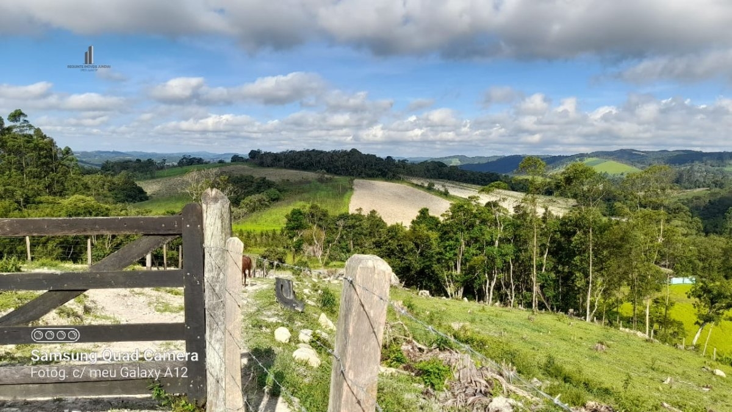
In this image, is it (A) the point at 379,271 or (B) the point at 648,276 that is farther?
(B) the point at 648,276

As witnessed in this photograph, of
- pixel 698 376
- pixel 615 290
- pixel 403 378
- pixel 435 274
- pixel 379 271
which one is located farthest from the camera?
pixel 435 274

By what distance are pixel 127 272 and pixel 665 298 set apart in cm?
5292

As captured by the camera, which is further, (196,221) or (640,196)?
(640,196)

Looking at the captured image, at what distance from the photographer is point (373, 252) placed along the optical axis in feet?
181

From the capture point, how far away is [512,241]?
154 ft

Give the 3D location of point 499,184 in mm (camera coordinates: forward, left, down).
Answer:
(46625, -14412, -2298)

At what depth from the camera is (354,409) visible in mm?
2768

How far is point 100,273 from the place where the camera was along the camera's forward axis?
14.8ft

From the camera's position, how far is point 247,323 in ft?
36.2

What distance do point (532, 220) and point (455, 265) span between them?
1135 centimetres

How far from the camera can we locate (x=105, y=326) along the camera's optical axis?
4.61 m

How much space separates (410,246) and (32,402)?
47.7 metres

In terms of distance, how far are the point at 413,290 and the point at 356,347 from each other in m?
39.6

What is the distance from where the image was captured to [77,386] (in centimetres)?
477

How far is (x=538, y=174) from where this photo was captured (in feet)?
135

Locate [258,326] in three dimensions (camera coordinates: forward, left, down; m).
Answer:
(10.97, 2.73, 3.06)

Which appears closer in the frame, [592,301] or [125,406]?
[125,406]

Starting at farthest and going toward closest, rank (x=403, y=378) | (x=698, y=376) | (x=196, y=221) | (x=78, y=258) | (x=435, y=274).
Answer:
(x=435, y=274)
(x=78, y=258)
(x=698, y=376)
(x=403, y=378)
(x=196, y=221)

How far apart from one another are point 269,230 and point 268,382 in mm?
68298

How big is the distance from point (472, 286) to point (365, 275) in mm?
51425

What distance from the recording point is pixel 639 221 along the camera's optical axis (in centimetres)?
3847

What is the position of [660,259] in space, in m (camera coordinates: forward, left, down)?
(44.88, -30.49, 5.50)
